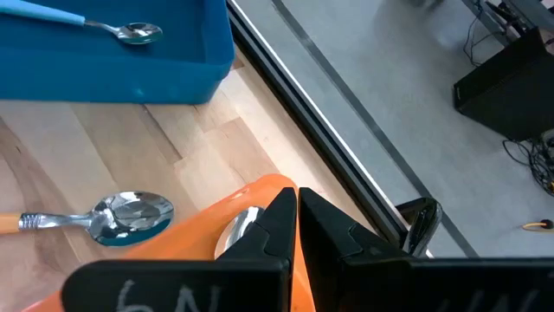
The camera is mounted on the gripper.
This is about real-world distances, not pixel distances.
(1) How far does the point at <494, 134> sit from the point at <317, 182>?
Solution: Roughly 227.9 centimetres
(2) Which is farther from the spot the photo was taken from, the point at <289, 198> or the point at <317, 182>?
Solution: The point at <317, 182>
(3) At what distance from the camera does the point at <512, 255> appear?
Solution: Roughly 154.6 centimetres
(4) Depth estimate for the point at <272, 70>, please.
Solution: Roughly 32.1 centimetres
